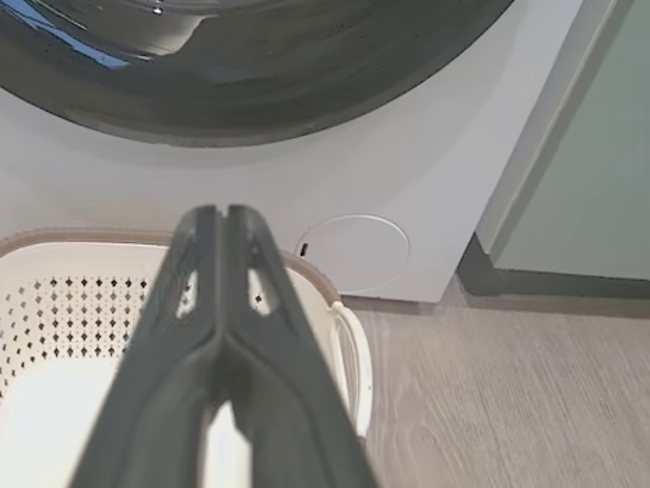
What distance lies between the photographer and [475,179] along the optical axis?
63.3 centimetres

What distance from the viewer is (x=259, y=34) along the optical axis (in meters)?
0.484

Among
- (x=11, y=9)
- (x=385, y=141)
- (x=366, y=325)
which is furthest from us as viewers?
(x=366, y=325)

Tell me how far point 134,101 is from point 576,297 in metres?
0.586

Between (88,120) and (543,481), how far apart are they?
0.505m

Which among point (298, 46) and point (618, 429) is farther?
point (618, 429)

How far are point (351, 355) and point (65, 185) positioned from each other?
291 millimetres

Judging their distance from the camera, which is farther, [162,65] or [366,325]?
[366,325]

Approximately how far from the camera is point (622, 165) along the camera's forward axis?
2.120 feet

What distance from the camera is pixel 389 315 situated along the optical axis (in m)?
0.769

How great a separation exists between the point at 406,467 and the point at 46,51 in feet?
1.523

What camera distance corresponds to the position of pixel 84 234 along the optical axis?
55.6 cm

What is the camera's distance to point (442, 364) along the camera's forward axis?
741 millimetres

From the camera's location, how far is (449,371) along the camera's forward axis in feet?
2.409

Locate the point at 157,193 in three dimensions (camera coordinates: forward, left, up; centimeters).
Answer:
(61.1, 15.2, 4.5)

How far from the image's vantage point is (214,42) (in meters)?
0.486

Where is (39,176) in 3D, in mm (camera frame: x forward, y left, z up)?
(585, 252, 58)

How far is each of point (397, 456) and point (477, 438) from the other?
8.2 cm

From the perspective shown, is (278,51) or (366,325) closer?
(278,51)

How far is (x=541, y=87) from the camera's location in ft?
1.862

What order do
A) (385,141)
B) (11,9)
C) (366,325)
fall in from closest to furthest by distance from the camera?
(11,9), (385,141), (366,325)

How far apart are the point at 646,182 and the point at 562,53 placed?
16.5 centimetres

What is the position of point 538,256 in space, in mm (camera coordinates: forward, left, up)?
(726, -211, -10)
